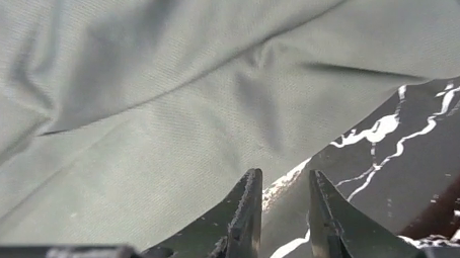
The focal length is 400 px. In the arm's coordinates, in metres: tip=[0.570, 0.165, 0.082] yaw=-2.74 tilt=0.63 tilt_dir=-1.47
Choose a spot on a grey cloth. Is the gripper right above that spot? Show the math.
Grey cloth: pixel (170, 35)
Where the gripper would land: (258, 128)
Gap right in the picture ≈ -0.042 m
Gap up in the picture ≈ 0.050 m
Picture right, in the arm's axes = (cos(yaw), sin(yaw)) = (cos(-2.74), sin(-2.74)) = (-0.920, -0.391)
Picture up, in the arm's axes = (-sin(yaw), cos(yaw)) = (0.391, -0.920)
Move = gap right * picture right + gap up * picture up = -0.042 * (-0.920, -0.391) + 0.050 * (0.391, -0.920) = (0.058, -0.030) m
Target = tip + move = (0.570, 0.165) + (0.058, -0.030) = (0.628, 0.135) m
Length of the move = sqrt(0.058^2 + (-0.030)^2) = 0.065 m
Lined up (within 0.02 m)? 0.065 >= 0.02, so no
